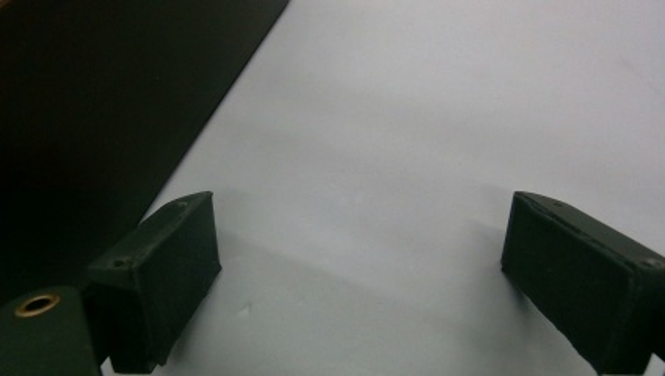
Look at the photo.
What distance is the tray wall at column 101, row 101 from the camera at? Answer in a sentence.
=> The picture puts the tray wall at column 101, row 101 at a depth of 8.1 cm.
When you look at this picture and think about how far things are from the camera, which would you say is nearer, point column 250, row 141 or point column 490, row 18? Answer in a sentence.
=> Between point column 490, row 18 and point column 250, row 141, the nearer to the camera turns out to be point column 250, row 141.
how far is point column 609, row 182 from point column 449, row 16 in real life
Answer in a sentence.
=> The segment joining point column 449, row 16 and point column 609, row 182 has a length of 9.2 cm.
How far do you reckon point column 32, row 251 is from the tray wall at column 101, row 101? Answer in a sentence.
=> The distance separating point column 32, row 251 and the tray wall at column 101, row 101 is roughly 3.8 cm.
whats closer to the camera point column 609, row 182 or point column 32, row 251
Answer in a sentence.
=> The nearer to the camera, of point column 609, row 182 and point column 32, row 251, is point column 32, row 251.
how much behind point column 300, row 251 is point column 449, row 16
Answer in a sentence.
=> With point column 300, row 251 set to zero depth, point column 449, row 16 sits at 4.4 cm.
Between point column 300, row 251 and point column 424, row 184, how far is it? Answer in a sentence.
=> As the crow flies, point column 424, row 184 to point column 300, row 251 is 4.6 cm.
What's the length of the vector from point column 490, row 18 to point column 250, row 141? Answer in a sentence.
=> Going straight from point column 490, row 18 to point column 250, row 141 covers 11.7 cm.
